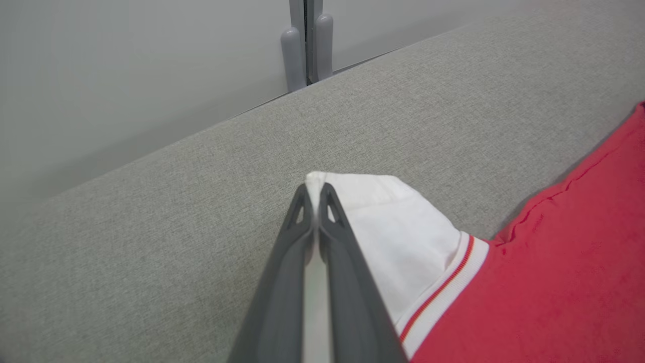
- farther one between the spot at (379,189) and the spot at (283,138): the spot at (283,138)
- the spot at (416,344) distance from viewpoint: 13.9 cm
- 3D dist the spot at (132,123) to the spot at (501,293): 56.7 cm
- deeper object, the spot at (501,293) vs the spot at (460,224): the spot at (460,224)
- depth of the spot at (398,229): 15.1 cm
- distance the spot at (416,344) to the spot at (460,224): 8.7 cm
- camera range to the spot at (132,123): 44.0 cm
